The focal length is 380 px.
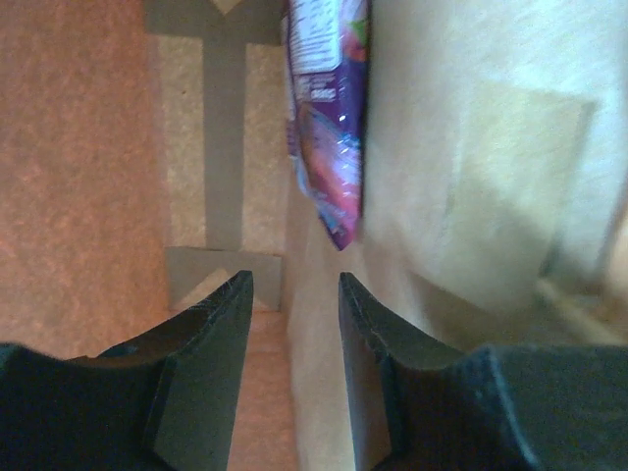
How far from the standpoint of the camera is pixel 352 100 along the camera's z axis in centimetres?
17.5

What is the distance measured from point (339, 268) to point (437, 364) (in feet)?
0.53

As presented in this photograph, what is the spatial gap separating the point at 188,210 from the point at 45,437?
1.039 ft

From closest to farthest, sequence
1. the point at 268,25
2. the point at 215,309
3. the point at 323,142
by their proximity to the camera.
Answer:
the point at 215,309 < the point at 323,142 < the point at 268,25

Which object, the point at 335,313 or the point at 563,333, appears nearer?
the point at 563,333

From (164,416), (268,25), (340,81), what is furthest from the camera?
(268,25)

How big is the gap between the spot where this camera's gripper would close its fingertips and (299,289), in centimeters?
18.4

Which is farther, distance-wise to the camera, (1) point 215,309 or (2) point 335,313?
(2) point 335,313

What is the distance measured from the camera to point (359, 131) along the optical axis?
0.18m

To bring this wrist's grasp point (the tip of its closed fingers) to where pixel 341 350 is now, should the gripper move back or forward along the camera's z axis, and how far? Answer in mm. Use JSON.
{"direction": "forward", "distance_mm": 78}

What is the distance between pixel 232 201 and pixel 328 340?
6.34 inches

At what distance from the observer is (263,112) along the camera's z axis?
0.32 meters

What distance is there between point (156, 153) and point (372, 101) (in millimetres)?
211

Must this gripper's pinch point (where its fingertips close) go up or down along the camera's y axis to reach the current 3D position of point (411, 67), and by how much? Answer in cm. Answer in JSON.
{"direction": "up", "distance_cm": 7.8}

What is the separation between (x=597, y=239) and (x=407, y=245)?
0.07m

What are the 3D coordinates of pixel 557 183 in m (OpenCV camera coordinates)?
(0.052, -0.011, 0.080)

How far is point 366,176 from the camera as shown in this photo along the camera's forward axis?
0.18 meters

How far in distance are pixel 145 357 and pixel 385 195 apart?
118 mm

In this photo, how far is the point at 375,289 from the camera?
0.18 metres

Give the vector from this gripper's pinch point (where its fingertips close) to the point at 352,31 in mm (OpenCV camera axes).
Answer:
(25, -107, 16)

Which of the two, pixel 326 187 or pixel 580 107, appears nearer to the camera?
pixel 580 107

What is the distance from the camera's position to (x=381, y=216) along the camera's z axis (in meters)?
0.17

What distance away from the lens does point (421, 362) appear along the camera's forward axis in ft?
0.22

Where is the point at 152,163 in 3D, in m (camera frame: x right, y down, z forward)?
(-0.131, -0.057, 0.313)

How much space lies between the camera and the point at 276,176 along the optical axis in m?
0.35

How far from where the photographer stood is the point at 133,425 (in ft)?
0.18

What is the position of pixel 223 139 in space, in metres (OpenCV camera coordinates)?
(-0.075, -0.079, 0.324)
